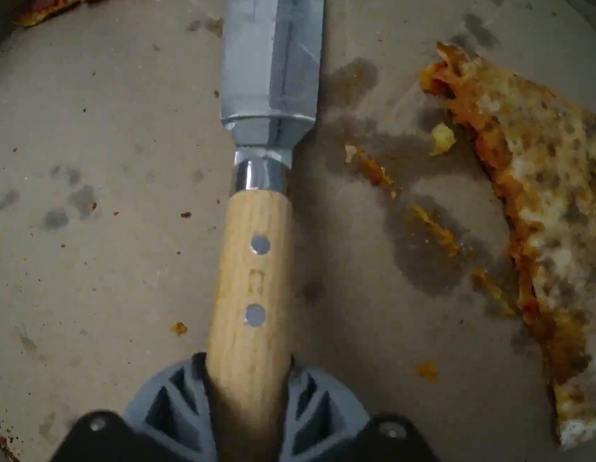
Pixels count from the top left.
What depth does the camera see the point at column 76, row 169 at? 15.8 centimeters
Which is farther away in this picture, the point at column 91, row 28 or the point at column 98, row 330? the point at column 91, row 28
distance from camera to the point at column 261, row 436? 7.9 centimeters
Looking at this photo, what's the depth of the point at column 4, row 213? 15.2 centimeters
